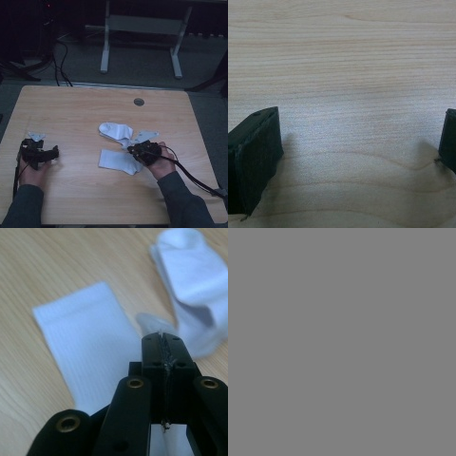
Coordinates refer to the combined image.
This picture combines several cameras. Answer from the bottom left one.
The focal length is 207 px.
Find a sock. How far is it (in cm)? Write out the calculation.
Position in the image: (90, 342)
Edges: (57, 363), (133, 330)
Size in pixels = sqrt((133 - 57)**2 + (363 - 330)**2) = 83 px
True size ~ 7.0 cm
Distance = focal length * true size / size in pixels = 207 * 7.0 / 83 = 17.5 cm
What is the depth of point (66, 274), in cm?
20.4
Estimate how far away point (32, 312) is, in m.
0.180
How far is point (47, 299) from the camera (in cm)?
18.9
